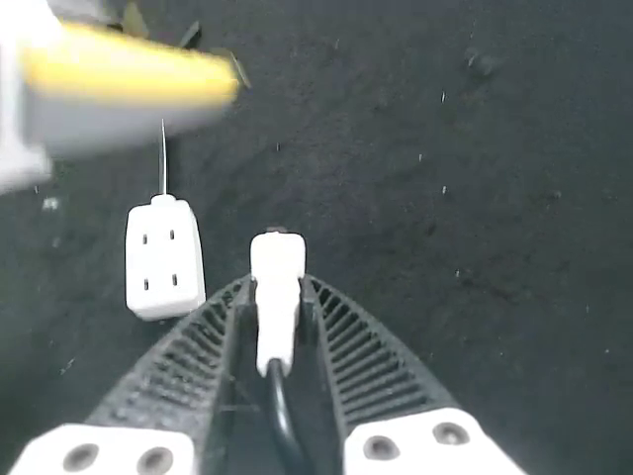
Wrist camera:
1. the depth at the spot at pixel (164, 429)? (in centimetres)
~7.7 centimetres
2. the depth at the spot at pixel (587, 306)? (in centimetres)
~20.1 centimetres
3. the depth at the spot at pixel (530, 38)? (in centimetres)
~27.3 centimetres
4. the depth at the spot at pixel (421, 24)? (in centimetres)
~27.8 centimetres
